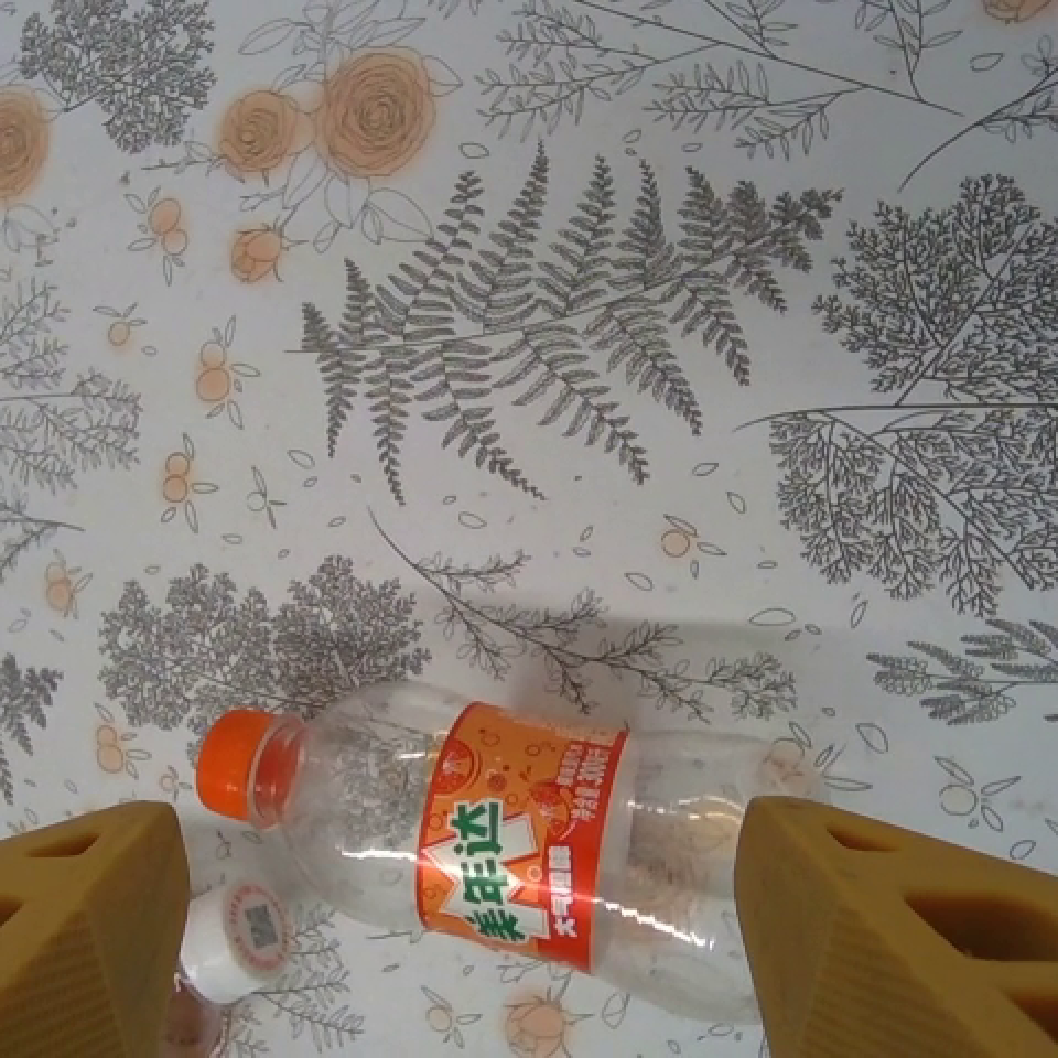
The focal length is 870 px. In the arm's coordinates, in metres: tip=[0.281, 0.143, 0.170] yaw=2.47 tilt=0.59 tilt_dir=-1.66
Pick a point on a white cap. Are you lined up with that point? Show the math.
White cap: pixel (245, 944)
Spot straight below the gripper: (654, 662)
Error right in the picture ≈ -0.106 m
Error up in the picture ≈ -0.077 m
Picture right, in the arm's axes = (cos(yaw), sin(yaw)) = (cos(2.47), sin(2.47)) = (-0.783, 0.622)
Picture up, in the arm's axes = (-sin(yaw), cos(yaw)) = (-0.622, -0.783)
Move = error right × picture right + error up × picture up = -0.106 × (-0.783, 0.622) + (-0.077) × (-0.622, -0.783) = (0.131, -0.006) m
Target = tip + move = (0.281, 0.143) + (0.131, -0.006) = (0.412, 0.137) m
Distance to move = √(0.131² + (-0.006)²) = 0.131 m
Lined up (within 0.02 m)? 0.131 ≥ 0.02, so no
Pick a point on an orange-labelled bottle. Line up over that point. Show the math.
Orange-labelled bottle: pixel (521, 849)
Spot straight below the gripper: (654, 662)
Error right in the picture ≈ -0.022 m
Error up in the picture ≈ -0.034 m
Picture right, in the arm's axes = (cos(yaw), sin(yaw)) = (cos(2.47), sin(2.47)) = (-0.783, 0.622)
Picture up, in the arm's axes = (-sin(yaw), cos(yaw)) = (-0.622, -0.783)
Move = error right × picture right + error up × picture up = -0.022 × (-0.783, 0.622) + (-0.034) × (-0.622, -0.783) = (0.038, 0.013) m
Target = tip + move = (0.281, 0.143) + (0.038, 0.013) = (0.319, 0.156) m
Distance to move = √(0.038² + 0.013²) = 0.040 m
Already lined up (within 0.02 m)? 0.040 ≥ 0.02, so no
